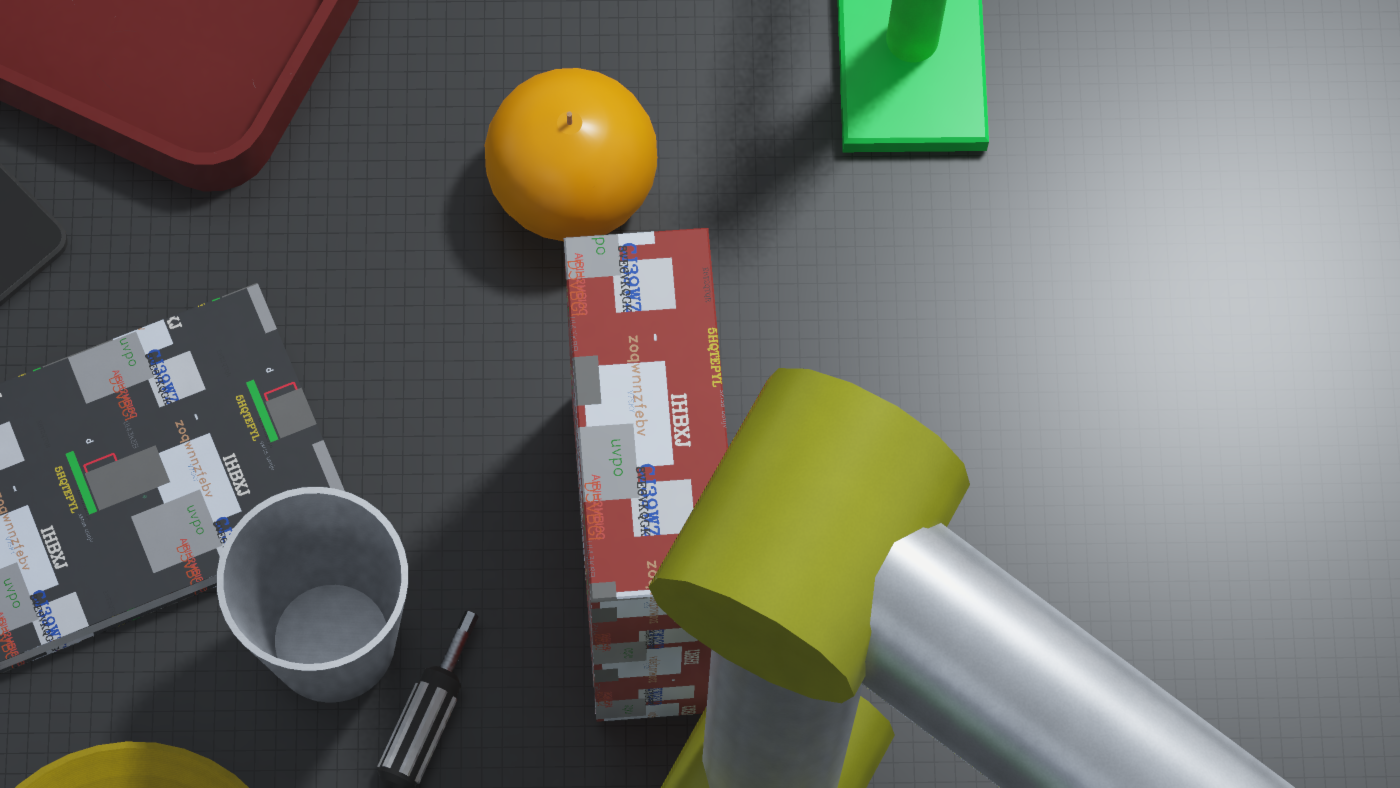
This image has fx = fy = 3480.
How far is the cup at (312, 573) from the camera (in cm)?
161.1
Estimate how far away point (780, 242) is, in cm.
171.4
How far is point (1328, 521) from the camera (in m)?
1.672
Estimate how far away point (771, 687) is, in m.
1.222
